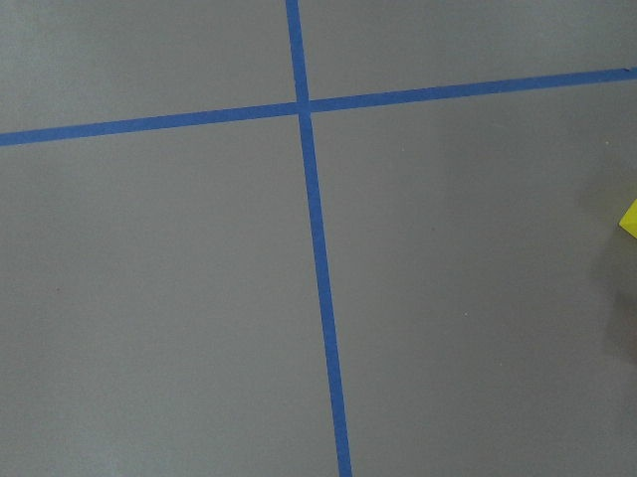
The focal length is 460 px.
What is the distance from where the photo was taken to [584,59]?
37.7cm

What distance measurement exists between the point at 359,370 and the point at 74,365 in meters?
0.22

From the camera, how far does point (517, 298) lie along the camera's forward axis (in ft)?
1.22

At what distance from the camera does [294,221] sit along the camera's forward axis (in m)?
0.37

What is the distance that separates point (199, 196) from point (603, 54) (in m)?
0.35

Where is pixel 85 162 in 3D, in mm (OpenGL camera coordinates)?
(-185, 62, -366)

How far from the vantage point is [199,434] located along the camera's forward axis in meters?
0.36

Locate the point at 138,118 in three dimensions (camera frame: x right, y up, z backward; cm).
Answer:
(-14.3, 9.7, -36.8)

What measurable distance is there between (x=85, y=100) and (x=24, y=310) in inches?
6.80

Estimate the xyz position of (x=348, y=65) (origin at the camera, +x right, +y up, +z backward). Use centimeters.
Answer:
(2.4, 14.2, -37.3)

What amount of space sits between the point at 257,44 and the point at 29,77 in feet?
0.60

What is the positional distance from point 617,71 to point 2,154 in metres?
0.50

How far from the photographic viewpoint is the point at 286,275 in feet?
1.20

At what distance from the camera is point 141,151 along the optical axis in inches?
14.45

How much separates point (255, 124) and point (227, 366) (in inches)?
7.61

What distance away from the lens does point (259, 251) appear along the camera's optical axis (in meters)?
0.37

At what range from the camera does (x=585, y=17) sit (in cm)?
37.8

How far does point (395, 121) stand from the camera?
37.2 cm
